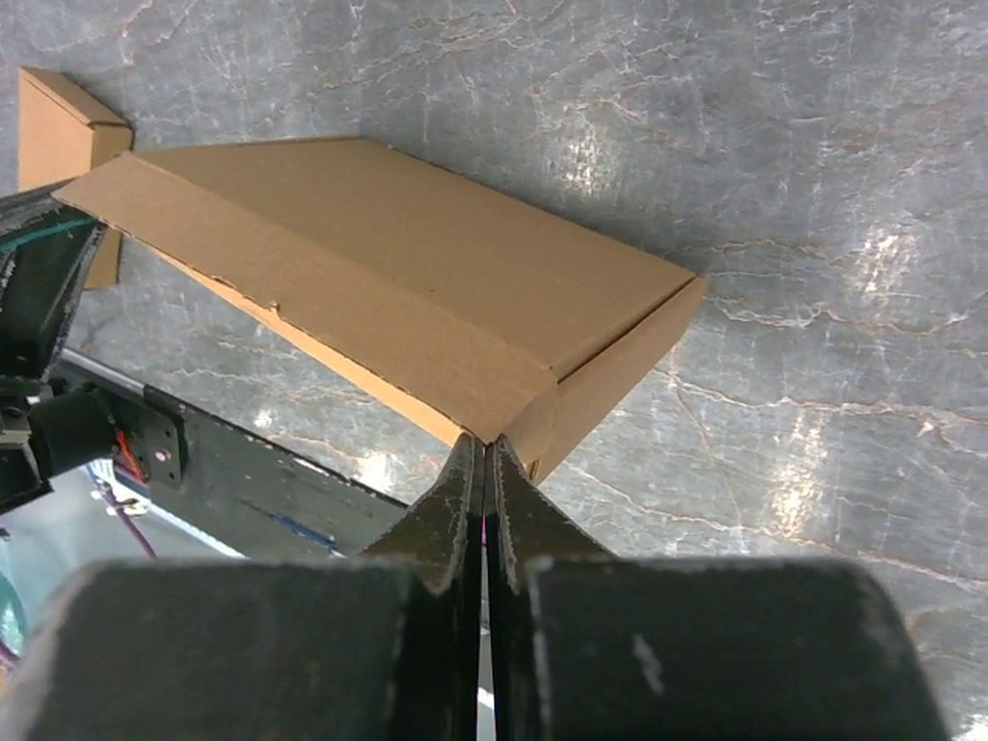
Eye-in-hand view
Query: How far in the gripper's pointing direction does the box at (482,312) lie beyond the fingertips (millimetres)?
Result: It's 44 mm.
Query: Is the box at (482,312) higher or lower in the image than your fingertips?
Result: In the image, the box at (482,312) appears higher than the fingertips.
